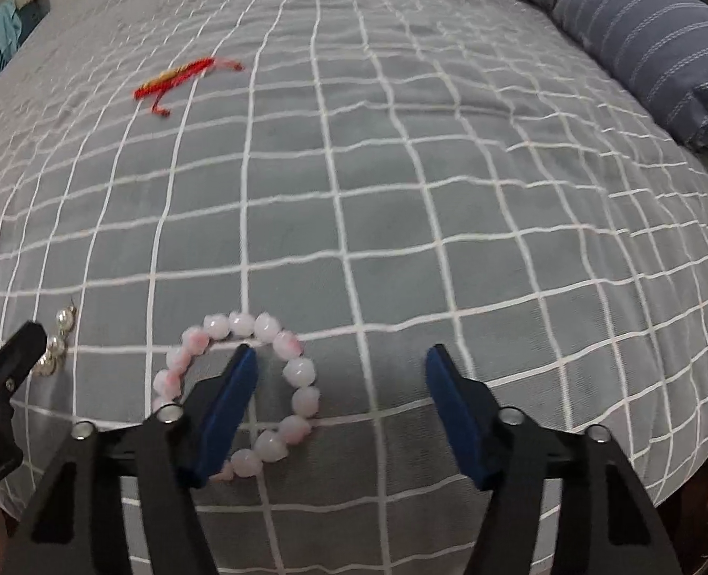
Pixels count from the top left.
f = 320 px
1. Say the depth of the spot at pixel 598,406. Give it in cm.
12.2 cm
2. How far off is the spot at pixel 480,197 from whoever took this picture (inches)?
6.6 in
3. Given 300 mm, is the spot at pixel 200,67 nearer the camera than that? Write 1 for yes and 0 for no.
1
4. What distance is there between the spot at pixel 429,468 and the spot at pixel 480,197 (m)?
0.141 m
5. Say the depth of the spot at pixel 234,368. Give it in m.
0.096 m
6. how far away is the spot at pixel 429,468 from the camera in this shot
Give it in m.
0.113 m
